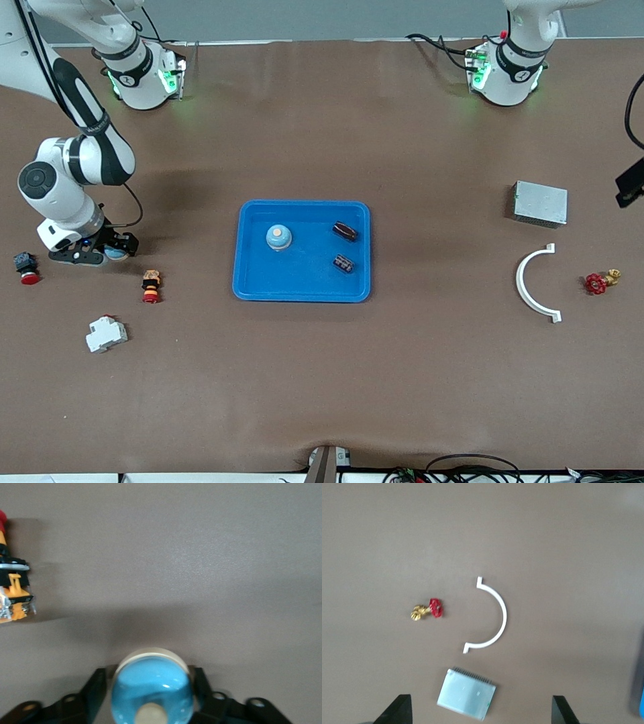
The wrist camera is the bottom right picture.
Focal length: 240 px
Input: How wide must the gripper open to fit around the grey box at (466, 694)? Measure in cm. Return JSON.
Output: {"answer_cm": 13.3}
